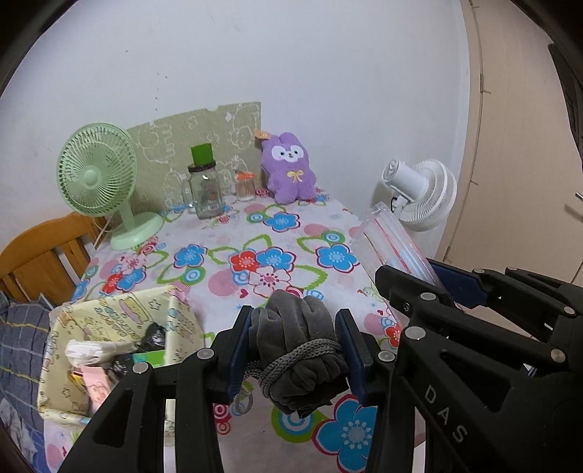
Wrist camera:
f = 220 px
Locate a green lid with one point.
(x=202, y=154)
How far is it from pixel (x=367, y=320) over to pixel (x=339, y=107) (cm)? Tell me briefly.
Close to 66 cm.
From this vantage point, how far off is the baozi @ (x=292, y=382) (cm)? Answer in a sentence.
I can't answer that: there isn't a baozi in the photo.
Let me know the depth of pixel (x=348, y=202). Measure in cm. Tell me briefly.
Approximately 85 cm.
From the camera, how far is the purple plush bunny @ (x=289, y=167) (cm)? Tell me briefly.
Roughly 56 cm.
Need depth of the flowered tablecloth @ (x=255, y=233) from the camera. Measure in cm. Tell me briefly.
Approximately 48 cm.
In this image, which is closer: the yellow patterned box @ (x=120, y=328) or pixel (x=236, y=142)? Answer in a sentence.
The yellow patterned box @ (x=120, y=328) is closest.
